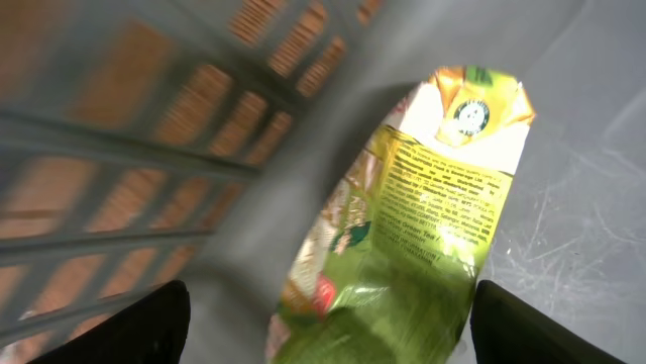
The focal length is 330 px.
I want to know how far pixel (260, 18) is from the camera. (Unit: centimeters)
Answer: The depth is 9.1 cm.
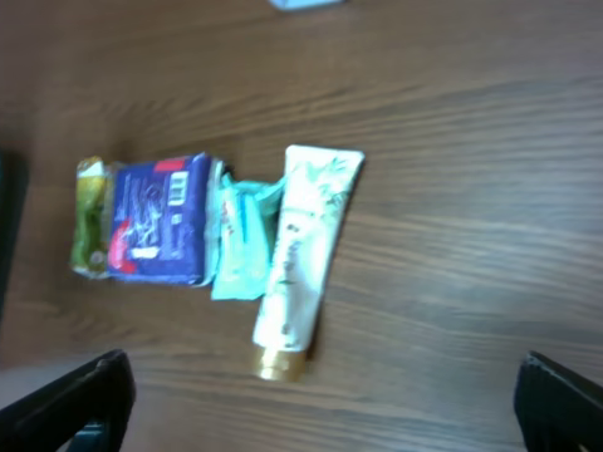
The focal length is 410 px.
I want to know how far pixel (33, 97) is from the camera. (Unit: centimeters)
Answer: The depth is 65.7 cm.
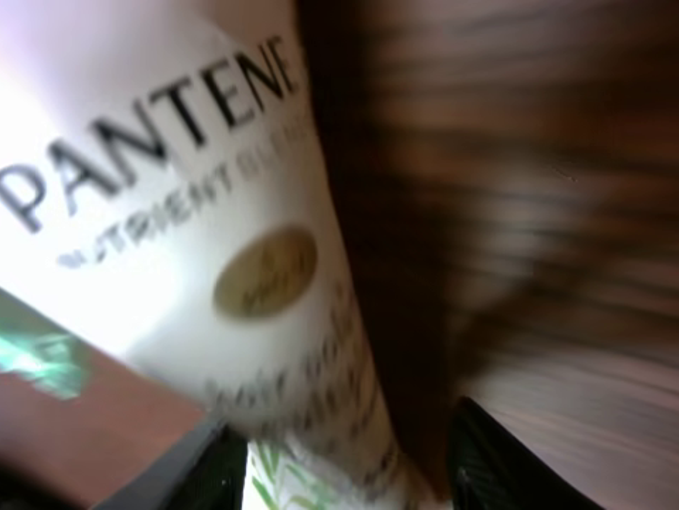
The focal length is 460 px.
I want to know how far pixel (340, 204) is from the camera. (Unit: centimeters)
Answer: The depth is 9.1 cm.
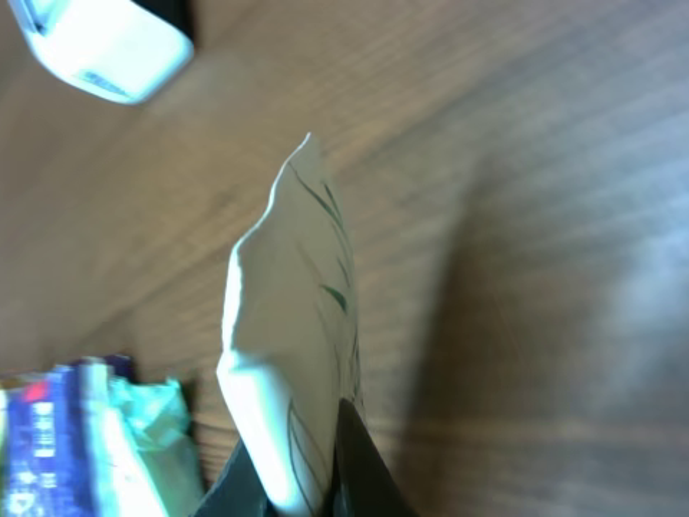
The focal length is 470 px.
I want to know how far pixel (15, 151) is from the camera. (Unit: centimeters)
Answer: The depth is 49.7 cm.
